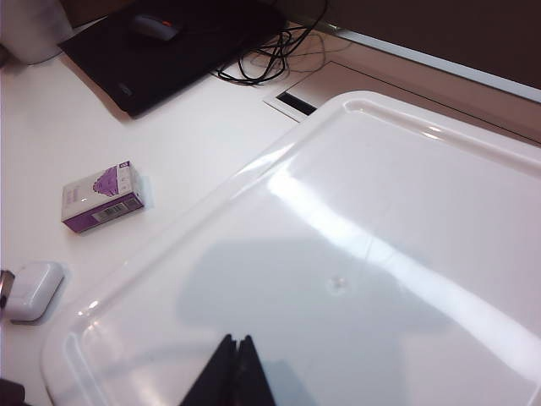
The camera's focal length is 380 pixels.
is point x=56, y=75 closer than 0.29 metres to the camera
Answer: No.
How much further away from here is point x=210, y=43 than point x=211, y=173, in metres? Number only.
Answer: 0.159
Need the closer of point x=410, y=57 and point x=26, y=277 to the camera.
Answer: point x=26, y=277
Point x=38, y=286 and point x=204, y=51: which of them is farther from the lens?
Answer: point x=204, y=51
